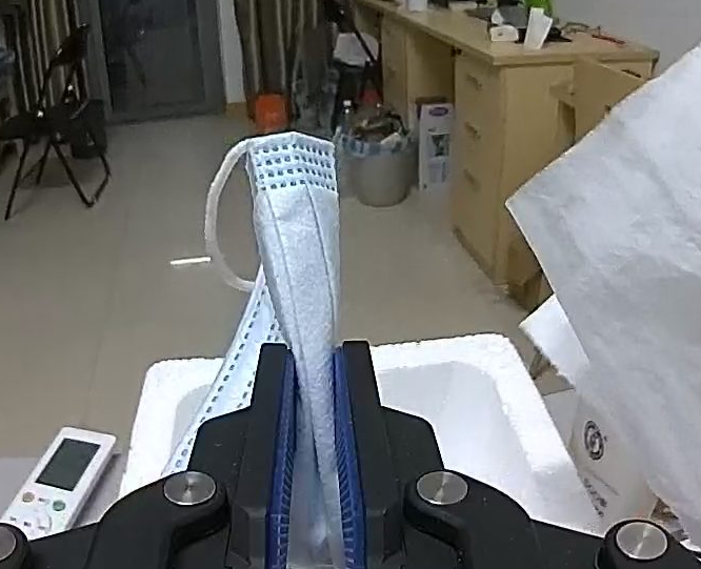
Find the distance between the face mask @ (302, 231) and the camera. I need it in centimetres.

approximately 12.7 centimetres

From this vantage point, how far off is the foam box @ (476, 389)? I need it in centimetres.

approximately 29.1 centimetres

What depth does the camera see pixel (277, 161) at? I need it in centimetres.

approximately 13.3 centimetres

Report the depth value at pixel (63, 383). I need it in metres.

approximately 1.597 metres

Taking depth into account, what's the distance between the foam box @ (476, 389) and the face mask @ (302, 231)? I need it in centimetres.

approximately 18.7 centimetres

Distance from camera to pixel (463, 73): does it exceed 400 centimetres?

no

